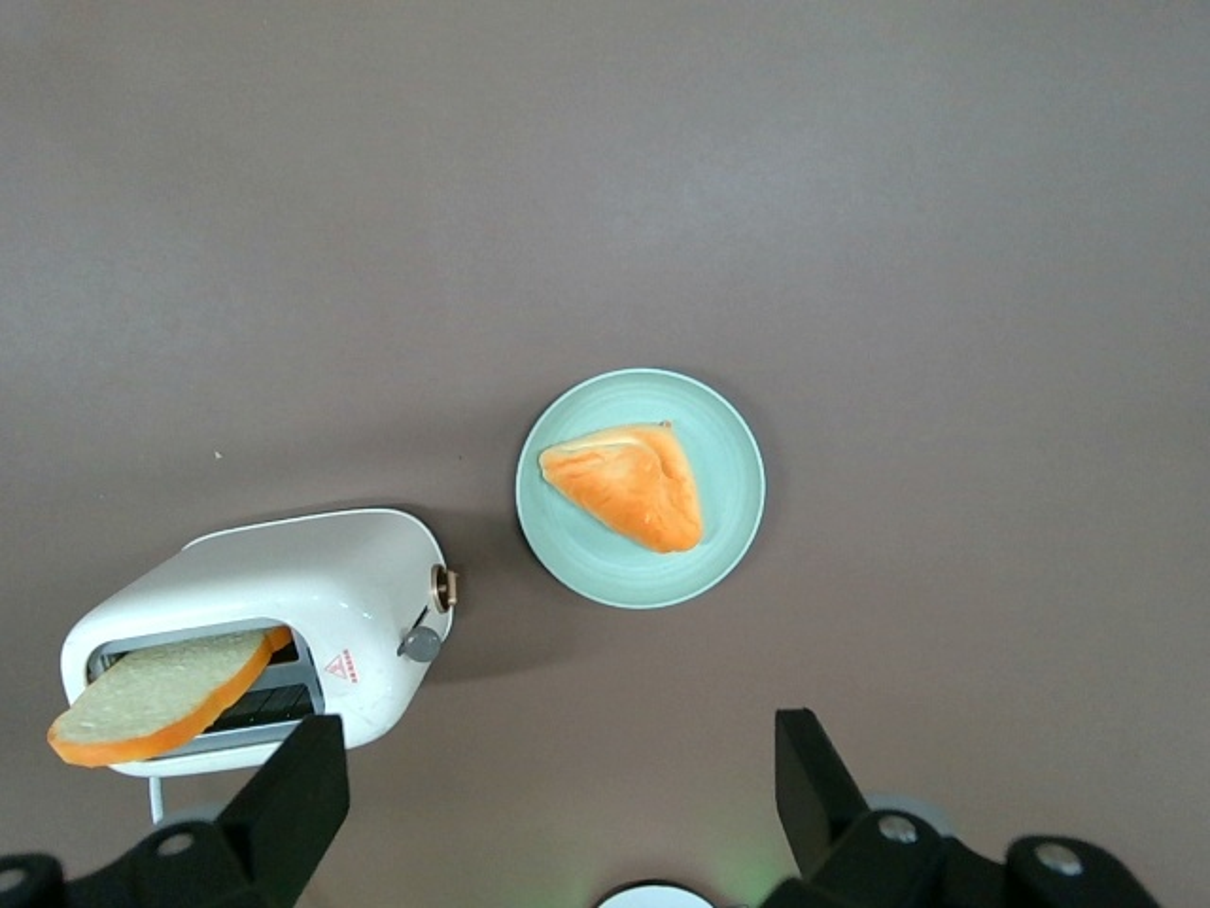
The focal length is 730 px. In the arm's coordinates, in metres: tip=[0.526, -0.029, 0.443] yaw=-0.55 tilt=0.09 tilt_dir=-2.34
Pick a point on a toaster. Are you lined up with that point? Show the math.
Toaster: pixel (360, 585)
Spot straight below the gripper: (613, 402)
Error right in the picture ≈ -0.166 m
Error up in the picture ≈ -0.097 m
Picture right, in the arm's axes = (cos(yaw), sin(yaw)) = (cos(-0.55), sin(-0.55)) = (0.853, -0.523)
Picture up, in the arm's axes = (-sin(yaw), cos(yaw)) = (0.523, 0.853)
Move = error right × picture right + error up × picture up = -0.166 × (0.853, -0.523) + (-0.097) × (0.523, 0.853) = (-0.192, 0.004) m
New position = tip + move = (0.526, -0.029) + (-0.192, 0.004) = (0.334, -0.025) m
Distance to move = √((-0.192)² + 0.004²) = 0.192 m
Lined up (within 0.02 m)? 0.192 ≥ 0.02, so no
